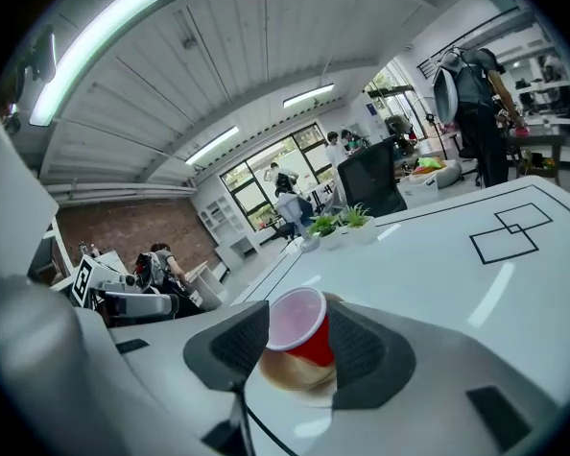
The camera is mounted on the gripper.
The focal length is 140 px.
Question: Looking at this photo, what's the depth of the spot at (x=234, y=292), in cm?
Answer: 243 centimeters

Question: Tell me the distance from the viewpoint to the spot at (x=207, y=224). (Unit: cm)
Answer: 403 centimeters

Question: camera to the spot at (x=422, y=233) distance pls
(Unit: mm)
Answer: 207 millimeters

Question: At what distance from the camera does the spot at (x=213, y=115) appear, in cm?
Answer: 201 centimeters

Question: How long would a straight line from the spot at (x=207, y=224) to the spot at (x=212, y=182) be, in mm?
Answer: 1210 millimeters

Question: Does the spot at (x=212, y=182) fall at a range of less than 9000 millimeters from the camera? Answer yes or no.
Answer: Yes

